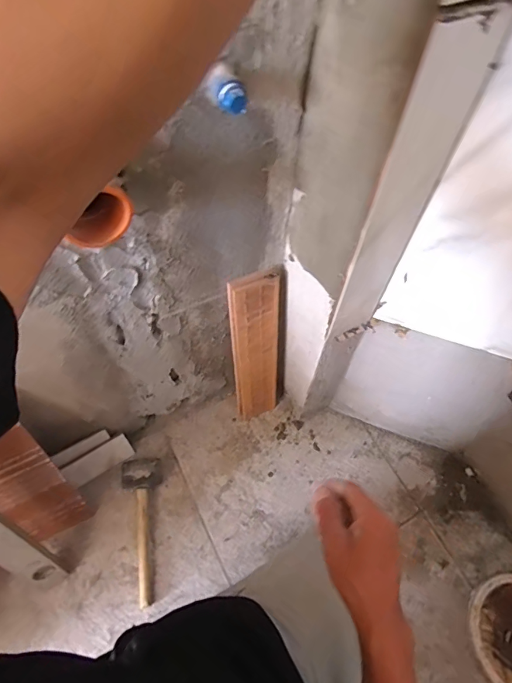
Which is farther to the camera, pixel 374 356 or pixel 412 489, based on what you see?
pixel 412 489

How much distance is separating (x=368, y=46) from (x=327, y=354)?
0.44 m

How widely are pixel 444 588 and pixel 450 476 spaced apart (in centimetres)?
21.6

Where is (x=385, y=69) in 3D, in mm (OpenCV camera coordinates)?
(106, -222, 342)

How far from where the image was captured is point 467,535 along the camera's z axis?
2.755 feet

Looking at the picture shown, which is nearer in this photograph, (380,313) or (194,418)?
(380,313)

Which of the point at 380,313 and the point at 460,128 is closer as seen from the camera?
the point at 460,128

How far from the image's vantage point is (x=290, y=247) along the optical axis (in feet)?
2.02

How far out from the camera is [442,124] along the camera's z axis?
1.164ft

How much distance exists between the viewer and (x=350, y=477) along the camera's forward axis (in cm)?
87.8

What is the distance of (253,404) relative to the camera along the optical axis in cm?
90.8

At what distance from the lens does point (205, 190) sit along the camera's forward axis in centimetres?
47.4

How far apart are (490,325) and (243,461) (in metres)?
0.54

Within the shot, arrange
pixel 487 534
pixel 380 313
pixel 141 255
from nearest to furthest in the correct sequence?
pixel 141 255
pixel 380 313
pixel 487 534

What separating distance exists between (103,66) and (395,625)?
0.43 meters

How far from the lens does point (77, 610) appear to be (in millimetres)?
734

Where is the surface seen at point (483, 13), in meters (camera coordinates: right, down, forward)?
(0.153, -0.222, 0.282)

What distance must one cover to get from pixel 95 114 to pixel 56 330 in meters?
0.42

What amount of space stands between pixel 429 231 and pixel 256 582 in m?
0.52

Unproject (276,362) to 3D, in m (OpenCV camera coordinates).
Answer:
(0.040, 0.042, 0.822)

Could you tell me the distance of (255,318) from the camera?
696mm

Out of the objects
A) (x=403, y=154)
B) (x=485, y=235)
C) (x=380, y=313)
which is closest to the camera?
(x=403, y=154)

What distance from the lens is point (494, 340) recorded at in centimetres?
58.1
